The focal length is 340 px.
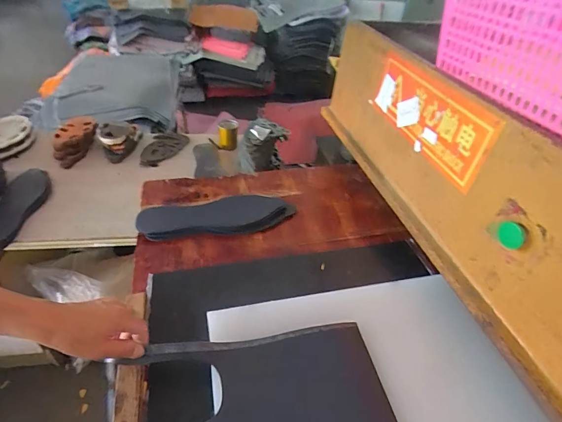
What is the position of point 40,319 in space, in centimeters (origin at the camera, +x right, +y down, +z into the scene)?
(-29.3, 13.2, 41.6)

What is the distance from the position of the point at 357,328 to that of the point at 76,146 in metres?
1.123

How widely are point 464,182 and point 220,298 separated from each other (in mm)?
485

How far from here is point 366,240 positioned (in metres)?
0.768

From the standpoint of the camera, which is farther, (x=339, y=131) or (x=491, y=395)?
(x=339, y=131)

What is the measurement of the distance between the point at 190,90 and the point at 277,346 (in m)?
2.387

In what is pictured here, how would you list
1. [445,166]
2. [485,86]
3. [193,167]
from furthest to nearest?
[193,167] > [445,166] > [485,86]

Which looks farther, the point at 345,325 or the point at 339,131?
the point at 339,131

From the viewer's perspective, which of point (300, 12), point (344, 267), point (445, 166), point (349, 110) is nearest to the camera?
point (445, 166)

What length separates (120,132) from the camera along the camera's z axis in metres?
1.204

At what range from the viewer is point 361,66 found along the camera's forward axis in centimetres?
85.9

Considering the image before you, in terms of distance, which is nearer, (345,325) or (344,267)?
(345,325)

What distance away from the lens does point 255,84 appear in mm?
2789

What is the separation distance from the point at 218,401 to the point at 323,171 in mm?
651

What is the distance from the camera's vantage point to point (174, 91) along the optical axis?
2.371 meters

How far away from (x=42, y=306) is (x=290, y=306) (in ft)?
1.178

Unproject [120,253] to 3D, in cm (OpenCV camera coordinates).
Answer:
(-62.8, 16.5, 133.6)

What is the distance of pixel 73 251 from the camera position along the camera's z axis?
4.175ft

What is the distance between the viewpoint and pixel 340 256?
2.394 feet

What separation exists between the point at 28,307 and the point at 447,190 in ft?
2.162

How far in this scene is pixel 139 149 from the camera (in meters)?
1.242

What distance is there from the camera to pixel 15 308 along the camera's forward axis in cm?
40.2

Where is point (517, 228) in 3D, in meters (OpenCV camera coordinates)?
(0.331, 0.024, 0.478)
